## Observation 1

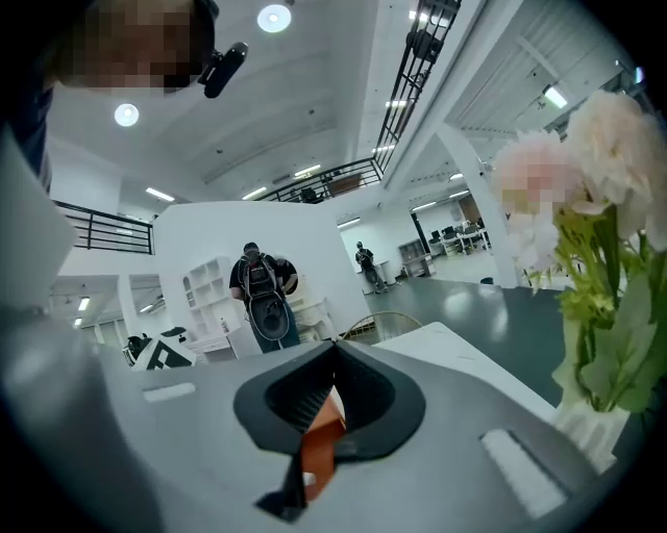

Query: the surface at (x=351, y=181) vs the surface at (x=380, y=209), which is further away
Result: surface at (x=380, y=209)
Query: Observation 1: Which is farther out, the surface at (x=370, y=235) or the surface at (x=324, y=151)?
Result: surface at (x=324, y=151)
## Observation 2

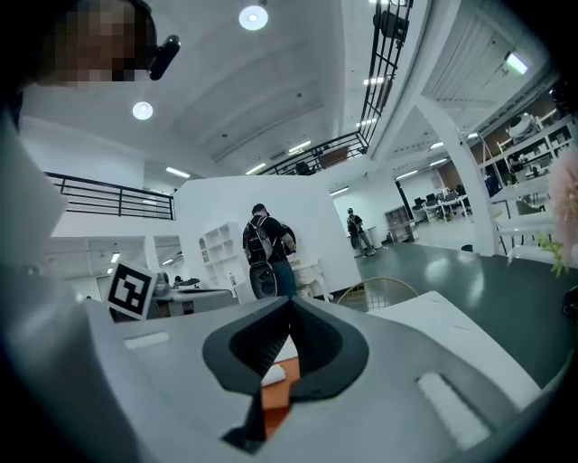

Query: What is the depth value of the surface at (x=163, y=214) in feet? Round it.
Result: 11
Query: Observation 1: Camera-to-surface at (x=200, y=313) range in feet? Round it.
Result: 7
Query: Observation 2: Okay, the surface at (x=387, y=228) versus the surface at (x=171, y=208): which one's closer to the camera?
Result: surface at (x=171, y=208)
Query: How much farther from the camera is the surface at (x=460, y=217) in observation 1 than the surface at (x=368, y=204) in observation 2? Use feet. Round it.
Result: 5
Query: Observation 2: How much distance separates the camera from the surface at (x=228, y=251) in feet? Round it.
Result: 8
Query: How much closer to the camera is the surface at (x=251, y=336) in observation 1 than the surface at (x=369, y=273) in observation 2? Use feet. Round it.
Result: 1
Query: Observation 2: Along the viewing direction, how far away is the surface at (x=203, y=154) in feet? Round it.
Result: 17
